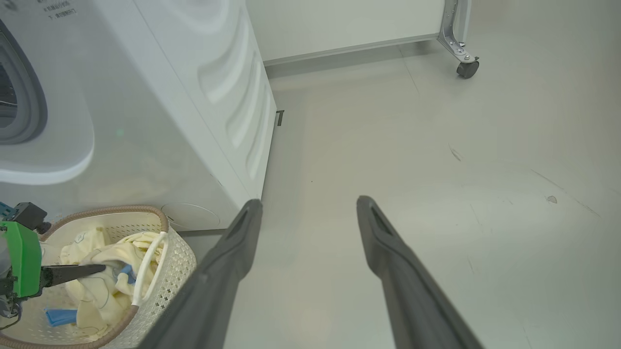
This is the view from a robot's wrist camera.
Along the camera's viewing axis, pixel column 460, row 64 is 68 centimeters out.
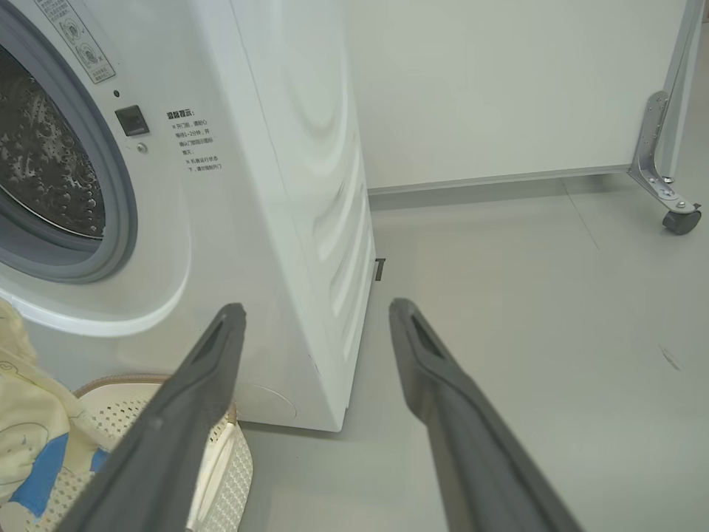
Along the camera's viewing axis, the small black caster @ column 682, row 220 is 70 centimeters out.
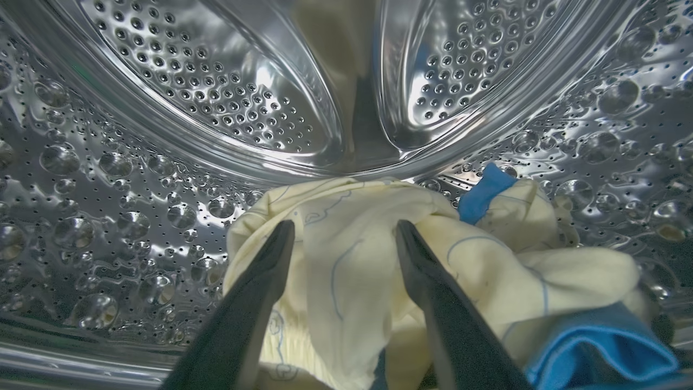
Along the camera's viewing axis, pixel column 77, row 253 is 18 centimeters out.
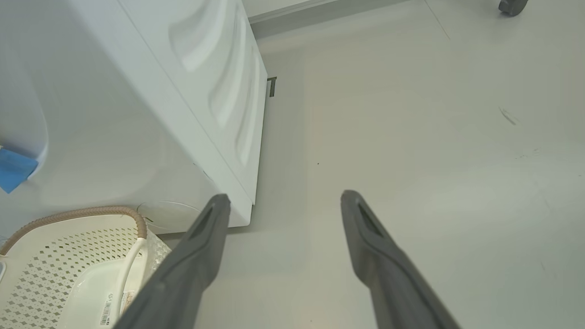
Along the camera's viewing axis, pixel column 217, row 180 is 35 centimeters out.
